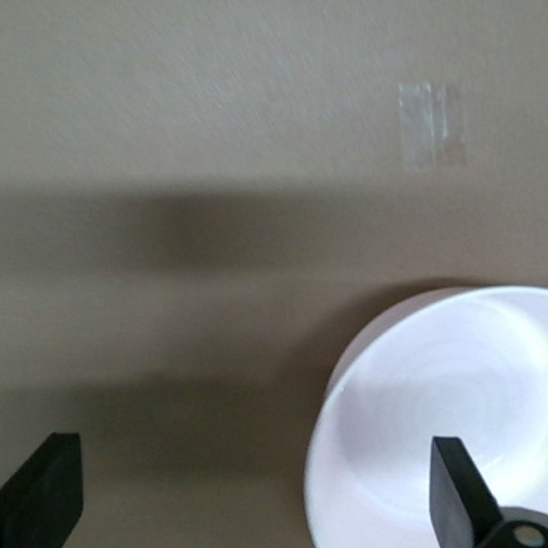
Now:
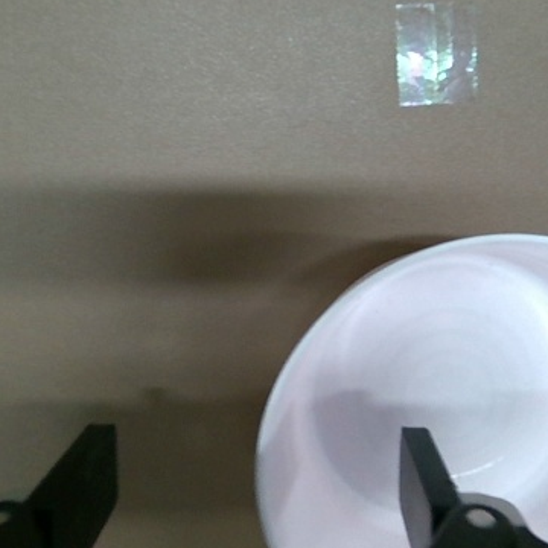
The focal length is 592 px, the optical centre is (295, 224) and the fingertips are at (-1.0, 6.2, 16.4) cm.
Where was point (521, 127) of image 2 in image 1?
[505, 185]
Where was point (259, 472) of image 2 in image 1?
[306, 477]
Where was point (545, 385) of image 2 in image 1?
[532, 400]
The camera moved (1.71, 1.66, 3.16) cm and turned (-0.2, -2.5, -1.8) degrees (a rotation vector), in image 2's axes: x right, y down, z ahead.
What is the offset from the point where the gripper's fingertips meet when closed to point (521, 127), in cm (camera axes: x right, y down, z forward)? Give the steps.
In image 1: (505, 185)
Lens distortion: small
With the camera's turn undone = (505, 185) rotated by (0.2, 2.5, 1.8) degrees = (536, 189)
Disparity in y = 189 − 127 = 62 px
Pixels from centre = 189 − 224 = -35 px
Depth = (focal length × move down − pixels from centre × move ahead) ÷ disparity = (592 × 1.66 − (-35) × 3.16) ÷ 62 = (982.72 − (-110.6)) ÷ 62 = 1093.32 ÷ 62 = 17.6 cm
Right of the camera = (x − centre x) × depth ÷ focal length = (521 − 295) × 17.6 ÷ 592 = 6.7 cm
Down from the camera = (y − centre y) × depth ÷ focal length = (127 − 224) × 17.6 ÷ 592 = -2.9 cm
Offset = (right, down, depth) − fingertips = (6.7, -2.9, 17.6) − (-1.0, 6.2, 16.4) = (7.7, -9.1, 1.2) cm
Is that point where the fingertips would close? no
